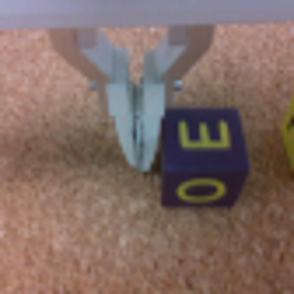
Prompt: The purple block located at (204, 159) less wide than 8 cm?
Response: Yep.

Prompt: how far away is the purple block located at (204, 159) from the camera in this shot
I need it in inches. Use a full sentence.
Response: The z-distance from the camera to the purple block located at (204, 159) is 6.0 in.

